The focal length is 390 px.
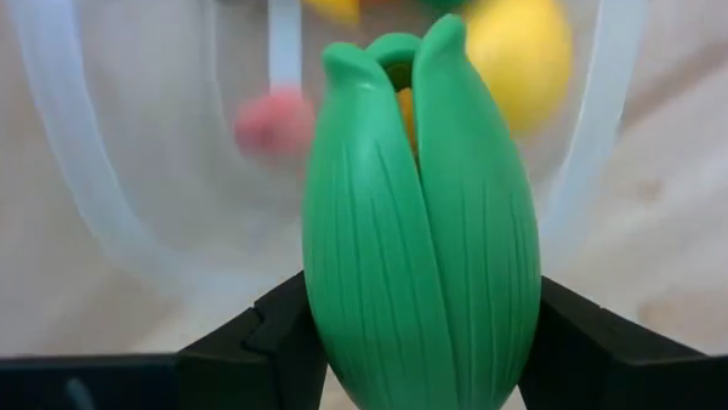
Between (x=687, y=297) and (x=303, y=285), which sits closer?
(x=303, y=285)

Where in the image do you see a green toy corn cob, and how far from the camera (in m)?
[419, 227], 0.068 m

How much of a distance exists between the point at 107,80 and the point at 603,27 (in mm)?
238

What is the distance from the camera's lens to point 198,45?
183 millimetres

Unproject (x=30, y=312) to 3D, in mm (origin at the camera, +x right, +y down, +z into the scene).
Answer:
(-189, 61, 227)

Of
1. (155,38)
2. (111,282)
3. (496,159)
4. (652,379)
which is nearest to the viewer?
(652,379)

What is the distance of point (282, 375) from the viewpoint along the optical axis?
0.215ft

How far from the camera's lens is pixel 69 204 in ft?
0.681

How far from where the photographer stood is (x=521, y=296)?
0.071 meters

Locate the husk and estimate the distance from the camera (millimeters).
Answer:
(337, 301), 73 millimeters

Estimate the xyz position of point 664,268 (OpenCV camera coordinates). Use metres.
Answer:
(0.178, 0.038, 0.225)

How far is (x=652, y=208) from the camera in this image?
213mm

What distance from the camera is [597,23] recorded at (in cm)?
18.2

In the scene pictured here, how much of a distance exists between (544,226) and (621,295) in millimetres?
71

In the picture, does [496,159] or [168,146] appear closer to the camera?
[496,159]

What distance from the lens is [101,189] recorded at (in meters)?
0.205

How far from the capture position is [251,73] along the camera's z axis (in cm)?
18.7

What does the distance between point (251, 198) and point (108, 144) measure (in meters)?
0.074
